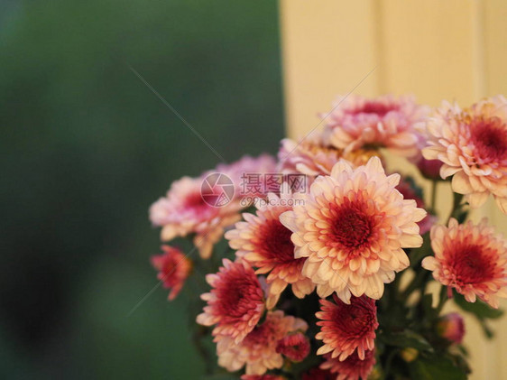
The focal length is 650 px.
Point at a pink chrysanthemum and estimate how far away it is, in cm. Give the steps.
Pixel: (353, 229)
Endpoints: (326, 296), (378, 159)
Span in the image = sqrt((378 - 326)^2 + (296 - 159)^2) = 147 px
Actual span: about 5.3 cm
Depth = focal length * actual span / span in the image = 650 * 5.3 / 147 = 23.4 cm
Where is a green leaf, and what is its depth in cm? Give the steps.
Pixel: (405, 340)
Endpoints: (377, 335), (430, 345)
Span in the image = sqrt((430 - 377)^2 + (345 - 335)^2) = 54 px
Actual span: about 2.2 cm
Depth = focal length * actual span / span in the image = 650 * 2.2 / 54 = 26.5 cm
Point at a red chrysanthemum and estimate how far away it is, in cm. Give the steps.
Pixel: (271, 247)
Endpoints: (255, 204), (298, 297)
Span in the image = sqrt((298 - 255)^2 + (297 - 204)^2) = 102 px
Actual span: about 4.0 cm
Depth = focal length * actual span / span in the image = 650 * 4.0 / 102 = 25.5 cm
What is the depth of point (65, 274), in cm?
38.5
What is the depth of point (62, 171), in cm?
38.1
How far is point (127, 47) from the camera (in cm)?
38.3
